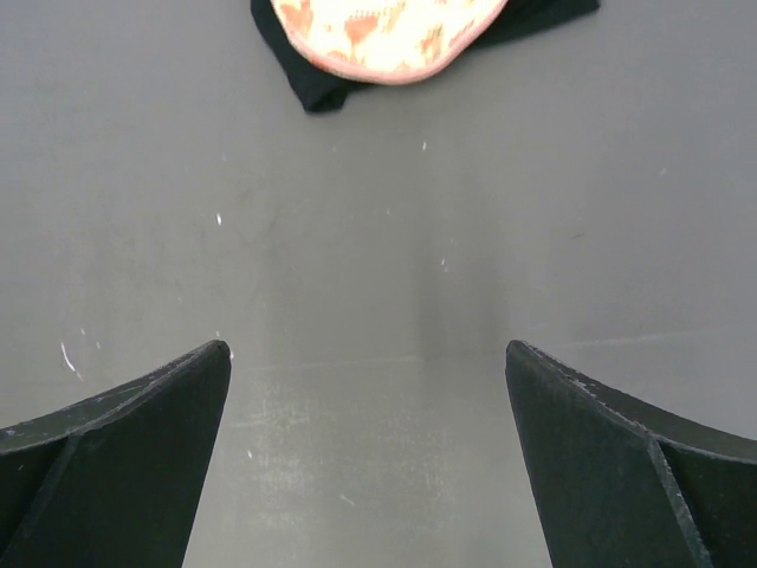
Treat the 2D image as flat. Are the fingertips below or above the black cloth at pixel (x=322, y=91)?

Below.

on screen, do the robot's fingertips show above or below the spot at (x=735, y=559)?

Above.

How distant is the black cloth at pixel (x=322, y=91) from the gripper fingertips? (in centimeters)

24.5 cm.

